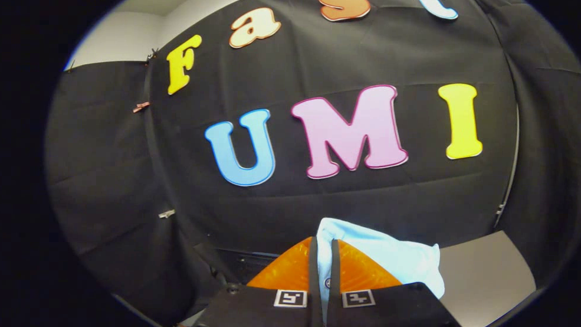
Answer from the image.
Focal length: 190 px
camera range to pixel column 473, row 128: 42.8 centimeters
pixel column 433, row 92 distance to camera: 45.7 centimeters
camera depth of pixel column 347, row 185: 65.2 centimeters
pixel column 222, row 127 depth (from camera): 74.5 centimeters
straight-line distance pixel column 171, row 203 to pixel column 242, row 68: 90.9 centimeters
